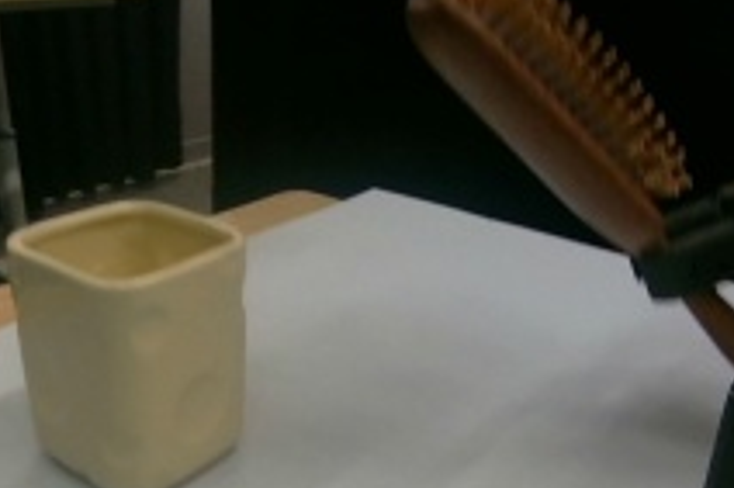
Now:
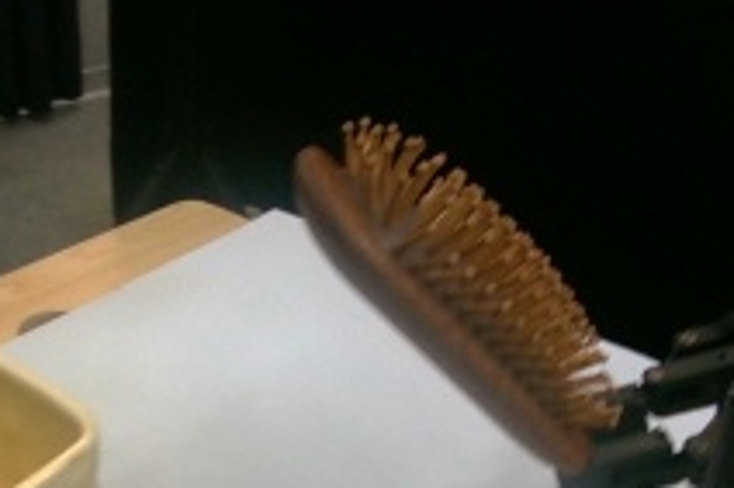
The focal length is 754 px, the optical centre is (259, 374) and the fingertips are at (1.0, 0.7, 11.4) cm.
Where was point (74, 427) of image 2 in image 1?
[224, 234]
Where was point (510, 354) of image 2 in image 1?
[589, 114]
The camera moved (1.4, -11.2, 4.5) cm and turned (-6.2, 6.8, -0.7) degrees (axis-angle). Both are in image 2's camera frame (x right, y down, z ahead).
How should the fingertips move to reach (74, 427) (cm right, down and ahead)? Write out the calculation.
Same point in image 1: (224, 234)
Lens distortion: small
Without the rotation = (224, 234) rotated by (6.2, -6.8, 0.7) degrees = (133, 144)
Disparity in y = 144 - 427 = -283 px
Pixels from centre = 144 - 374 = -230 px
Depth = (focal length * move down - pixels from centre * move ahead) / disparity = (754 * (-11.2) - (-230) * 4.5) / (-283) = (-8444.8 - (-1035)) / (-283) = -7409.8 / (-283) = 26.2 cm
Right of the camera = (x - centre x) * depth / focal length = (74 - 259) * 26.2 / 754 = -6.4 cm
Down from the camera = (y - centre y) * depth / focal length = (427 - 374) * 26.2 / 754 = 1.8 cm
From the fingertips = (right, down, depth) - fingertips = (-6.4, 1.8, 26.2) - (1.0, 0.7, 11.4) = (-7.4, 1.1, 14.8) cm
Between the fingers? no
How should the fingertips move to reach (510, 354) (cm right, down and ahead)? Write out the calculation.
Same point in image 1: (589, 114)
Lens distortion: small
Without the rotation = (589, 114) rotated by (6.2, -6.8, 0.7) degrees = (502, 36)
Disparity in y = 36 - 354 = -318 px
Pixels from centre = 36 - 374 = -338 px
Depth = (focal length * move down - pixels from centre * move ahead) / disparity = (754 * (-11.2) - (-338) * 4.5) / (-318) = (-8444.8 - (-1521)) / (-318) = -6923.8 / (-318) = 21.8 cm
Right of the camera = (x - centre x) * depth / focal length = (510 - 259) * 21.8 / 754 = 7.3 cm
Down from the camera = (y - centre y) * depth / focal length = (354 - 374) * 21.8 / 754 = -0.6 cm
From the fingertips = (right, down, depth) - fingertips = (7.3, -0.6, 21.8) - (1.0, 0.7, 11.4) = (6.3, -1.3, 10.4) cm
Between the fingers? no
